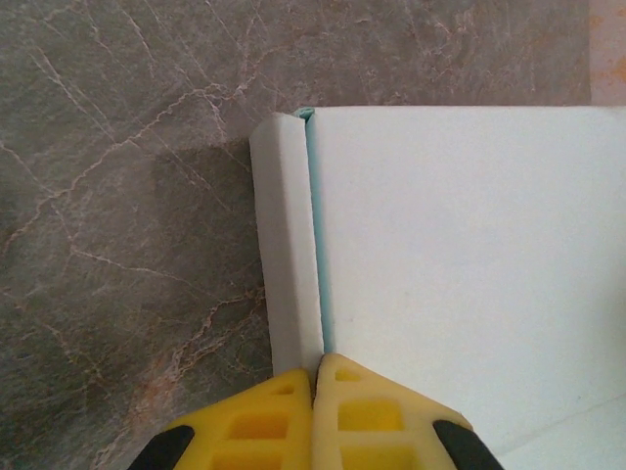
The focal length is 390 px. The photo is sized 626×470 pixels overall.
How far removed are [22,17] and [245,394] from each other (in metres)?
0.092

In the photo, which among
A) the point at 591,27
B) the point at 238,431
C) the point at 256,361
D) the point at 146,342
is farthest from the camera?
the point at 591,27

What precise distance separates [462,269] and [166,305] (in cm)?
9.9

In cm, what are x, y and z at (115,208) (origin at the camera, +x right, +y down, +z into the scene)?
(-4.8, -0.7, 9.6)

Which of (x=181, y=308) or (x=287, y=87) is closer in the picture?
(x=181, y=308)

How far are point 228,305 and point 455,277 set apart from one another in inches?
3.08

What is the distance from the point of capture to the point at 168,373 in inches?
4.17

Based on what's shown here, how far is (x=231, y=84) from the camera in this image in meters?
0.118

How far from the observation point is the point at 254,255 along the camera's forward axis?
12.5 centimetres

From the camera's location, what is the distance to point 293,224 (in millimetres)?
100

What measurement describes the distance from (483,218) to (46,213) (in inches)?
5.28

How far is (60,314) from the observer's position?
3.46 inches

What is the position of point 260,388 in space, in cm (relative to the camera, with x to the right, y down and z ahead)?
(-1.0, 3.1, 7.8)

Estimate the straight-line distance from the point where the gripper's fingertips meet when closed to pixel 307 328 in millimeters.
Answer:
13

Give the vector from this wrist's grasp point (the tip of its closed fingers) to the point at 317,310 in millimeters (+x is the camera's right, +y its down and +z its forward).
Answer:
(1, -15, 9)

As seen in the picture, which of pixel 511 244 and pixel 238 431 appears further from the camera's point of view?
pixel 511 244

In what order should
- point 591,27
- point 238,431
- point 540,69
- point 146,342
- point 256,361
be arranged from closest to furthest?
point 238,431 < point 146,342 < point 256,361 < point 540,69 < point 591,27

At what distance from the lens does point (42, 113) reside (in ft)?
0.278

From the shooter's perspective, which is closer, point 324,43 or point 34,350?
point 34,350

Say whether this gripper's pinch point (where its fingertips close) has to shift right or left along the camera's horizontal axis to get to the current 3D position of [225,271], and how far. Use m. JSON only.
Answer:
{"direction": "left", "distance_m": 0.026}

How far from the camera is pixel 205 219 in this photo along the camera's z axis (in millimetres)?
113

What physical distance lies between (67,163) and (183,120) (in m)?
0.032

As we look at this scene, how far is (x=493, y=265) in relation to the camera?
144 millimetres

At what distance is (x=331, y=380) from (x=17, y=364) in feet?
0.223

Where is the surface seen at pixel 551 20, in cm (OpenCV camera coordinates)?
(22.1, -19.6, 34.6)

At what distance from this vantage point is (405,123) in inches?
4.82

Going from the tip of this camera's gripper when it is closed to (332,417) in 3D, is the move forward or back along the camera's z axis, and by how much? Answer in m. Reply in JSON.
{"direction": "back", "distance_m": 0.028}
